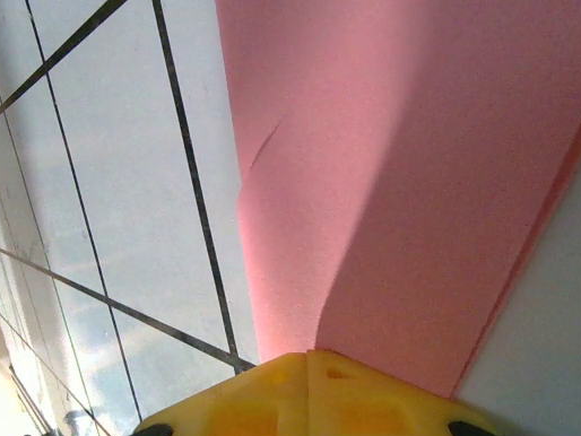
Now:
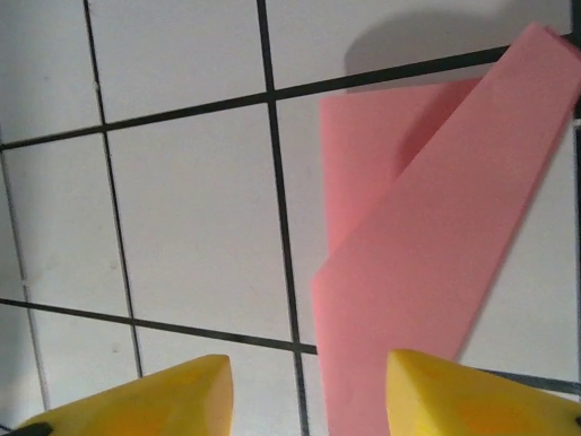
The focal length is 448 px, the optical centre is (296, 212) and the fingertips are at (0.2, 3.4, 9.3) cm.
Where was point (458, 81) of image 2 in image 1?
out of view
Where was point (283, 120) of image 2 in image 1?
[166, 5]
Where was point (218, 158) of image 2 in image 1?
[125, 85]
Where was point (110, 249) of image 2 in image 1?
[79, 216]
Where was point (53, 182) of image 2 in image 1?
[34, 141]
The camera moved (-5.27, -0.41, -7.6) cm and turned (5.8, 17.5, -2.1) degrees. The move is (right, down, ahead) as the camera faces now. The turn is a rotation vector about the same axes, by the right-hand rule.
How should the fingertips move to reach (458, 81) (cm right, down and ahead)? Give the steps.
Match in image 1: out of view, so can't triangulate
Estimated depth ≈ 13.5 cm
Right of the camera = (x - centre x) × depth / focal length = (458 - 296) × 13.5 / 448 = 4.9 cm
Down from the camera = (y - centre y) × depth / focal length = (81 - 212) × 13.5 / 448 = -3.9 cm
From the fingertips = (right, down, depth) - fingertips = (4.9, -3.9, 13.5) - (0.2, 3.4, 9.3) = (4.7, -7.3, 4.2) cm
Would the fingertips close on that exact spot? no
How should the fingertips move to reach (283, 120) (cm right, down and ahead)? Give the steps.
Match in image 1: (166, 5)
Lens distortion: small
Corrected for the turn = (166, 5) rotated by (-5.8, -17.5, 2.1) degrees = (16, 25)
Shift in x = 16 - 283 = -267 px
Pixels from centre = 16 - 296 = -280 px
Depth = (focal length × move right - pixels from centre × move ahead) / shift = (448 × (-5.27) - (-280) × (-7.6)) / (-267) = (-2360.96 - 2128) / (-267) = -4488.96 / (-267) = 16.8 cm
Right of the camera = (x - centre x) × depth / focal length = (283 - 296) × 16.8 / 448 = -0.5 cm
Down from the camera = (y - centre y) × depth / focal length = (120 - 212) × 16.8 / 448 = -3.5 cm
From the fingertips = (right, down, depth) - fingertips = (-0.5, -3.5, 16.8) - (0.2, 3.4, 9.3) = (-0.7, -6.9, 7.5) cm
Would the fingertips close on that exact spot? no
